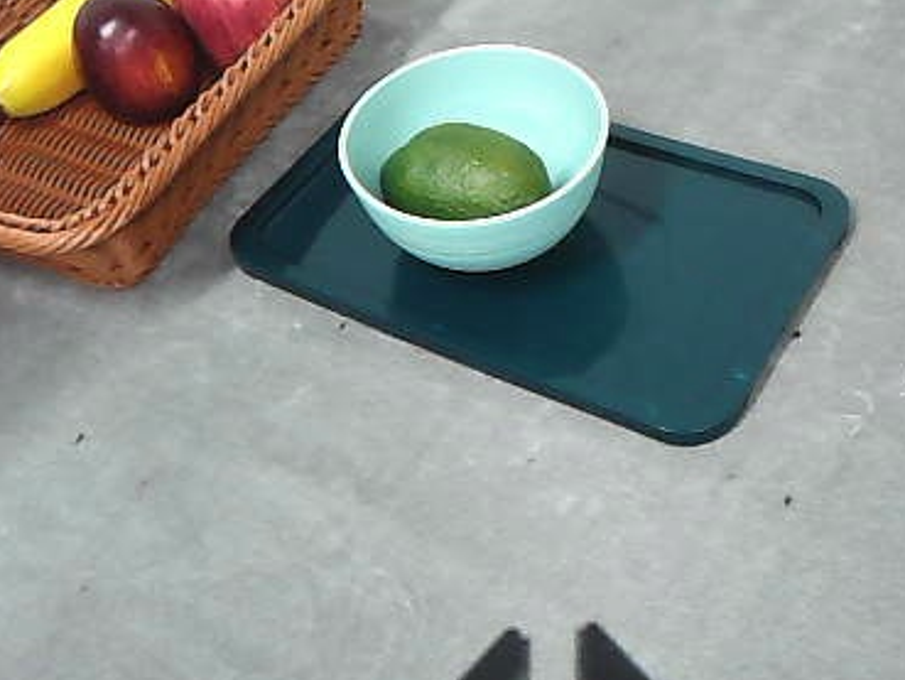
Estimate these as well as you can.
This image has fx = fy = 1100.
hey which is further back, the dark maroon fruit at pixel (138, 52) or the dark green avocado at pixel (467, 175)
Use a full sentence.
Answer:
Looking at the dark maroon fruit at pixel (138, 52) and the dark green avocado at pixel (467, 175), the one further back is the dark maroon fruit.
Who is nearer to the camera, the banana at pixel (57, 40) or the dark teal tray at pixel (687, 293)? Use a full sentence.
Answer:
The nearer to the camera, of the banana at pixel (57, 40) and the dark teal tray at pixel (687, 293), is the dark teal tray.
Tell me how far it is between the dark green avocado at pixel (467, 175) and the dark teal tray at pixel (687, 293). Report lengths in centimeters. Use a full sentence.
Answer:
The vector from the dark green avocado at pixel (467, 175) to the dark teal tray at pixel (687, 293) has a length of 11.1 centimeters.
